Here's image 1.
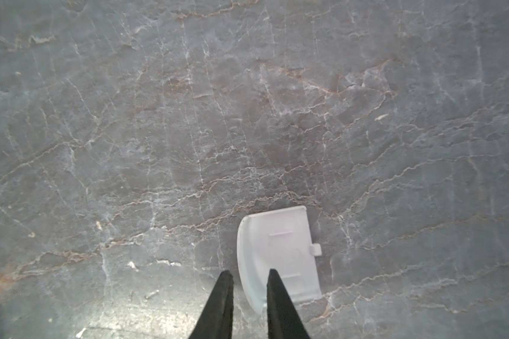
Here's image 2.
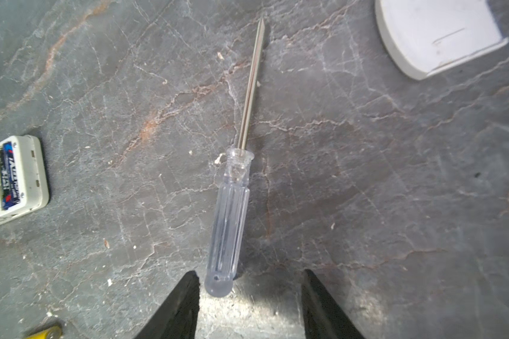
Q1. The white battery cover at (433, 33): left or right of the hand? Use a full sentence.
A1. Compared with the jaws, the white battery cover at (433, 33) is off to the right.

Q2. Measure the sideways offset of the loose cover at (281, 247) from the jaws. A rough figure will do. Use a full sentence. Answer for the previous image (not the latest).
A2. The left/right gap between the gripper fingers and the loose cover at (281, 247) measures 0.02 metres right.

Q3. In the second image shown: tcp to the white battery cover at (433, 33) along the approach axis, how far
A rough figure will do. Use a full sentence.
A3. Moving straight along its axis, the tool tip reaches the level of the white battery cover at (433, 33) after 0.05 metres.

